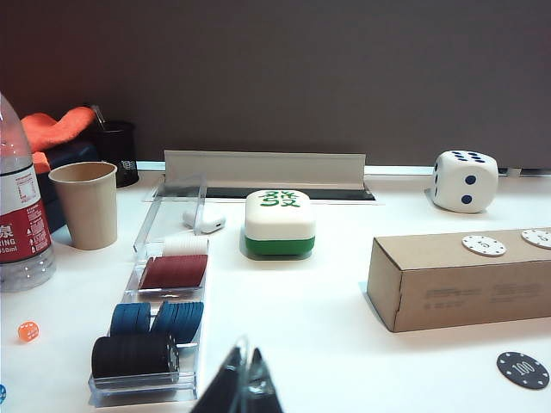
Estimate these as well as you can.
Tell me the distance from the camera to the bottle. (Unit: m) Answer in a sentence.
The camera sees the bottle at a depth of 0.380 m.
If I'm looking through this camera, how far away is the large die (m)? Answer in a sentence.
The distance from the camera to the large die is 0.603 m.
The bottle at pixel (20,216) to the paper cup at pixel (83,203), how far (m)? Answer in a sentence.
The estimated distance from the paper cup to the bottle is 0.084 m.
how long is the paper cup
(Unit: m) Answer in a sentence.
The real-world length of the paper cup comes to approximately 0.110 m.
